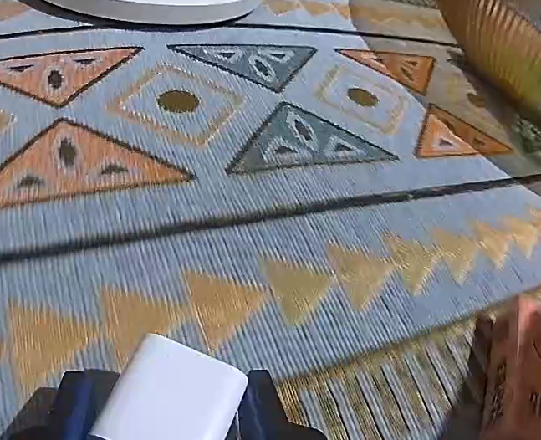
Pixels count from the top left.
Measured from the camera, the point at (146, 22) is nine inches away.
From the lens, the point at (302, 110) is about nine inches away.
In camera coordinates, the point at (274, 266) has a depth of seven inches.
